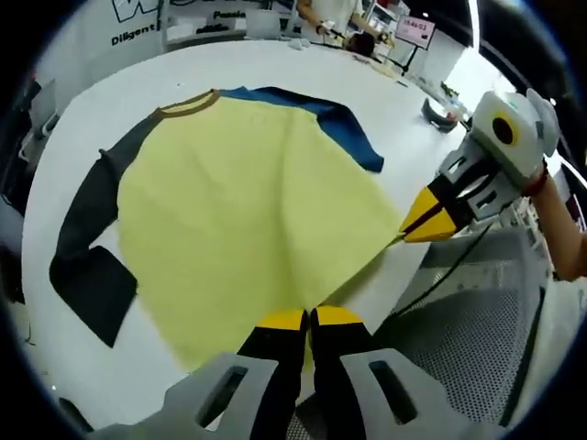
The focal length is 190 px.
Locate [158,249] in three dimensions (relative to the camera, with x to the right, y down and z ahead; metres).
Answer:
(-0.134, 0.028, 0.150)

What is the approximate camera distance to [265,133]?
263mm

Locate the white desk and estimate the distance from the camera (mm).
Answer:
(229, 64), 416 mm

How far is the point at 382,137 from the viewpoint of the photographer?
359 mm

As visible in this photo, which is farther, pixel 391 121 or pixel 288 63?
pixel 288 63

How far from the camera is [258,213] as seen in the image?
197mm

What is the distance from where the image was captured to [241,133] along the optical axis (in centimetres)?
25.3

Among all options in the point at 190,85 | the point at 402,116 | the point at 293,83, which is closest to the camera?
the point at 190,85

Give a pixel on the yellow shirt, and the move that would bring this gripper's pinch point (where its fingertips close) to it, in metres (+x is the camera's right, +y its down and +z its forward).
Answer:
(238, 211), offset (-0.058, -0.059, 0.068)

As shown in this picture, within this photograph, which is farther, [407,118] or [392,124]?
[407,118]

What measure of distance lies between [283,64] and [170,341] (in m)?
0.719

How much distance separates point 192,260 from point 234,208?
0.068 metres

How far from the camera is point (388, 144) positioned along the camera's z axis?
0.351 m

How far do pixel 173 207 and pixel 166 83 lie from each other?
0.405 meters

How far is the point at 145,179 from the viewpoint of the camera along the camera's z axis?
0.586 feet

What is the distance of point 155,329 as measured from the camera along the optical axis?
116 mm

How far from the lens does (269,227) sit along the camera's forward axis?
193mm

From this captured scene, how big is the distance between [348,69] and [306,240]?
0.870 metres

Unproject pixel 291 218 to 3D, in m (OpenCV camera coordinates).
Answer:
(-0.007, -0.002, 0.201)
